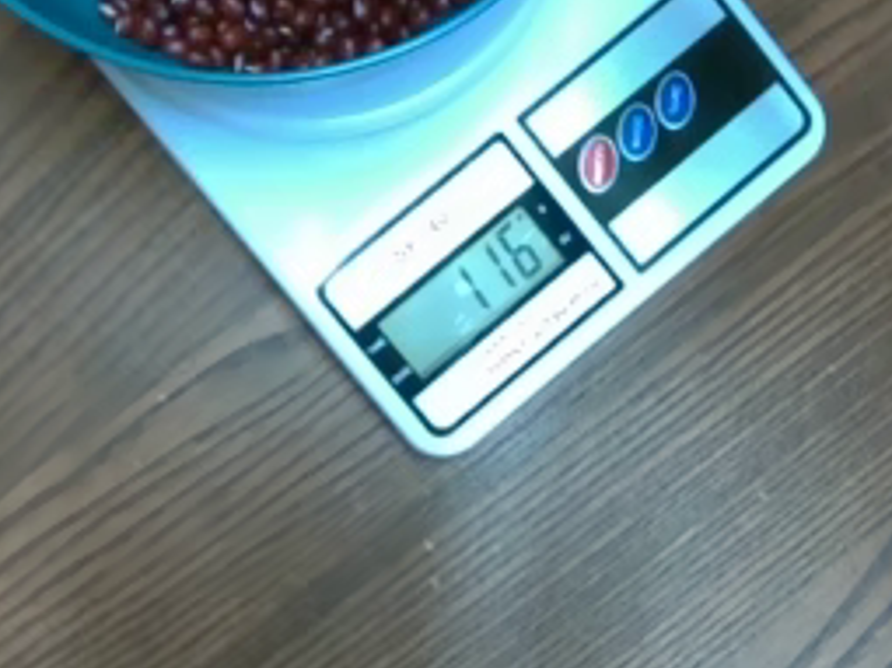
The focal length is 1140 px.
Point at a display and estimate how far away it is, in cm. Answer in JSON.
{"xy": [501, 267], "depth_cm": 31.7}
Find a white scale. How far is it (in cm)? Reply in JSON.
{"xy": [477, 190], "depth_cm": 31.3}
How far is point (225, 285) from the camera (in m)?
0.331
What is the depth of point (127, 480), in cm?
32.6
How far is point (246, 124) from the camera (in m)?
0.306
